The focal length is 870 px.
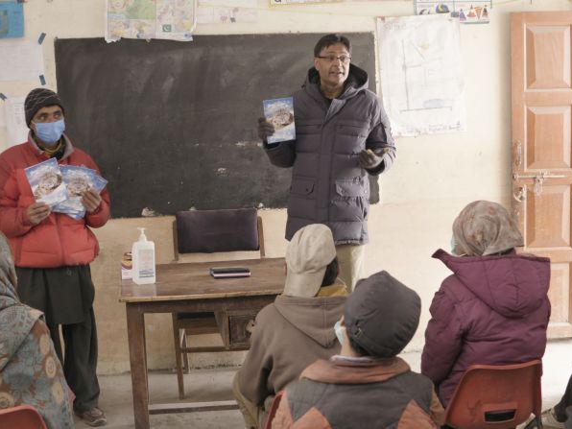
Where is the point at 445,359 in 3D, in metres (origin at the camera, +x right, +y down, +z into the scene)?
(0.54, 0.49, 2.95)

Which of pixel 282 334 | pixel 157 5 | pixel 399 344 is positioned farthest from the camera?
pixel 157 5

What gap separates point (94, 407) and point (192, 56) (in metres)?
2.13

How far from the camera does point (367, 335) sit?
6.72 ft

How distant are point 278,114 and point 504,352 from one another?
182 centimetres

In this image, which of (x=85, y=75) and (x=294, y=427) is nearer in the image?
(x=294, y=427)

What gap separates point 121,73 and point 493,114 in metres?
2.33

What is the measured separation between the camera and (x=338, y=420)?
2.04 meters

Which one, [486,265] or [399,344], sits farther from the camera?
[486,265]

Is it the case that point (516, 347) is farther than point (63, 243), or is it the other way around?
point (63, 243)

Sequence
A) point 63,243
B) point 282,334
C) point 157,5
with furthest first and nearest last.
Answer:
1. point 157,5
2. point 63,243
3. point 282,334

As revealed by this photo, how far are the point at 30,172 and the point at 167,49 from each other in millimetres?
1508

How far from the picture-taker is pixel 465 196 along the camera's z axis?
5.52 m

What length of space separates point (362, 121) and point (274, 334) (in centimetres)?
187

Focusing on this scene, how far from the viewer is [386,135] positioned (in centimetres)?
452

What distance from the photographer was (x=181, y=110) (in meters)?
5.28

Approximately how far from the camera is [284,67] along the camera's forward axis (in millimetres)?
5306

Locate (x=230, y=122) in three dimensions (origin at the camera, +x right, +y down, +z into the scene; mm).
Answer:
(-336, -562, 5309)

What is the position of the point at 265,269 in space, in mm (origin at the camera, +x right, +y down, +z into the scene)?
(-102, 270, 4292)

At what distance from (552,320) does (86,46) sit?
339 cm

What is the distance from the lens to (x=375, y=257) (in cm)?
549

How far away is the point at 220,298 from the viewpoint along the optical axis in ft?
12.4

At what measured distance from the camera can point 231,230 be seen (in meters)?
5.02
